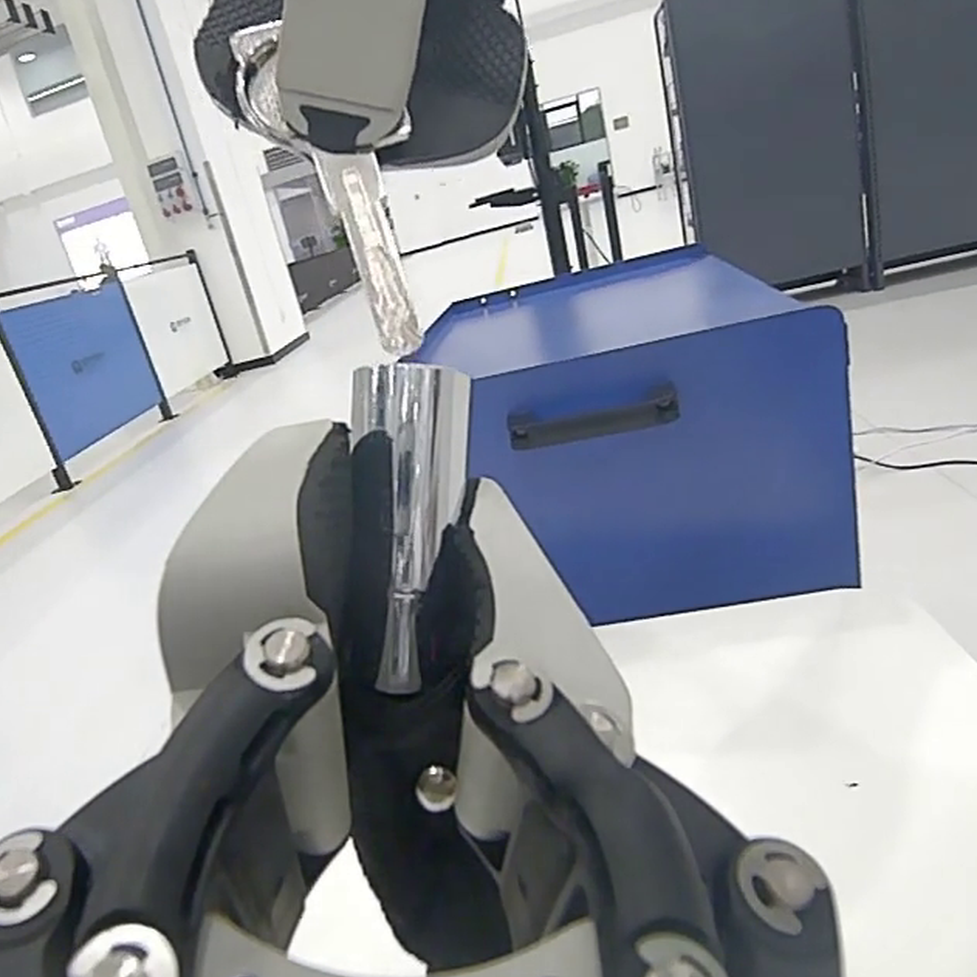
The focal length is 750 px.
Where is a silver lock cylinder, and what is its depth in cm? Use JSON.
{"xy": [409, 471], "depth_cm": 11.7}
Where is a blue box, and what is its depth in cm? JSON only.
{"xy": [678, 437], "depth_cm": 63.0}
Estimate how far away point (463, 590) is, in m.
0.110
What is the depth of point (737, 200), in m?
3.662
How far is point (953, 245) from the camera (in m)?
3.545
